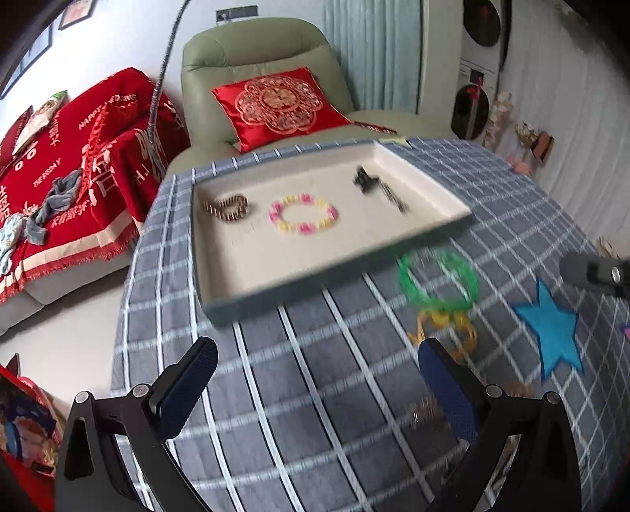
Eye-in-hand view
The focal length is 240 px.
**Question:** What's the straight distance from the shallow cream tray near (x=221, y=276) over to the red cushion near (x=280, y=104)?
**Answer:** That's roughly 30.1 inches.

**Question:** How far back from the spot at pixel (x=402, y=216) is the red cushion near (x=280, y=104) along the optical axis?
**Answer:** Just about 17.3 inches.

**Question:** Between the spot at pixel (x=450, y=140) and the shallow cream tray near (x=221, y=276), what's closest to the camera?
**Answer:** The shallow cream tray near (x=221, y=276) is in front.

